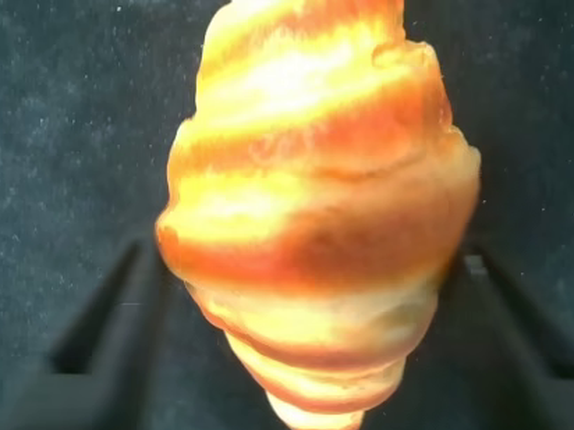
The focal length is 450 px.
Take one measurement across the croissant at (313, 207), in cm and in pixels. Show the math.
Actual span ~ 6.8 cm
Edge pixels: (168, 163), (456, 250)
Span in pixels = sqrt((456 - 168)**2 + (250 - 163)**2) = 301 px
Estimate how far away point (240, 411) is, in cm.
17.5
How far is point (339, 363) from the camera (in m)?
0.108
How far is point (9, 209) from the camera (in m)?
0.134
